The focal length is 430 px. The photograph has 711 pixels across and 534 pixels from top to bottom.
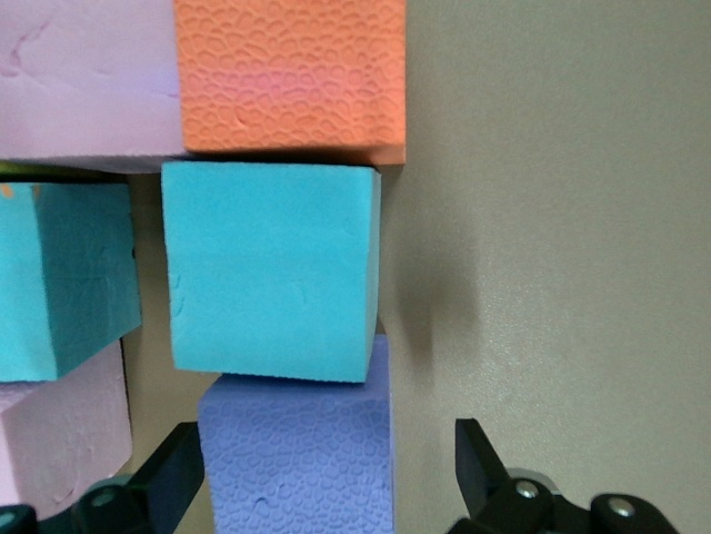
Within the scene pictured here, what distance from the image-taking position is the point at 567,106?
16.1 centimetres

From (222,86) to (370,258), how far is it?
0.196 ft

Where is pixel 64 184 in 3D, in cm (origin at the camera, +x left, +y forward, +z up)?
(9.6, 13.9, 2.8)

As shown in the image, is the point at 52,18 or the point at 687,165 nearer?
the point at 52,18

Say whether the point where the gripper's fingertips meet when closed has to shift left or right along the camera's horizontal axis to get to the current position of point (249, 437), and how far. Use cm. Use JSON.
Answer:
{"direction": "left", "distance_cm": 2.1}

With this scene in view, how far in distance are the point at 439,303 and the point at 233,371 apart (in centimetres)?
8.9

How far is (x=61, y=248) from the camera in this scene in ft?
0.447

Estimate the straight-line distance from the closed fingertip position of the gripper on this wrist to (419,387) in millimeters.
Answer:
43

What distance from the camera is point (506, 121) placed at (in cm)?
16.4

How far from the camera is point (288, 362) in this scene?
0.122 meters

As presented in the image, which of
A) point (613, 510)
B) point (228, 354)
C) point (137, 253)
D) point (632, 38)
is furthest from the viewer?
point (137, 253)

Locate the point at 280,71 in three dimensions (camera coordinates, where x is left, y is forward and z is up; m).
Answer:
(0.019, 0.108, 0.049)

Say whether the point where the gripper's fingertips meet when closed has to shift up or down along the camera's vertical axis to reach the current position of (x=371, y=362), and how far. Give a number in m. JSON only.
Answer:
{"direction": "up", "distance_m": 0.028}

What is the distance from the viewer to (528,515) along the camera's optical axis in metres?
0.095

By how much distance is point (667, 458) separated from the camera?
0.181 metres

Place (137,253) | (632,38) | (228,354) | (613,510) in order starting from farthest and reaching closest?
(137,253) → (632,38) → (228,354) → (613,510)

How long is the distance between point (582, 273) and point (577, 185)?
0.114ft

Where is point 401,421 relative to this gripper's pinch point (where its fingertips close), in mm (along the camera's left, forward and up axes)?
(-30, 24, -7)

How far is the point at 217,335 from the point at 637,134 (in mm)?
166

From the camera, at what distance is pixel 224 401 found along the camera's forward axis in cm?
12.5

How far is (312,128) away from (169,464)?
0.333 feet

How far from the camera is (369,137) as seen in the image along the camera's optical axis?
10.9 centimetres

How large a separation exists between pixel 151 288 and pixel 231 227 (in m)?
0.091

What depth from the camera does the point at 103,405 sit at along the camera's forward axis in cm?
17.8

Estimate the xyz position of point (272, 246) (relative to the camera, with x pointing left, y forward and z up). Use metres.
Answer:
(0.023, 0.117, 0.006)

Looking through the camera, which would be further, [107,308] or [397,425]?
[397,425]
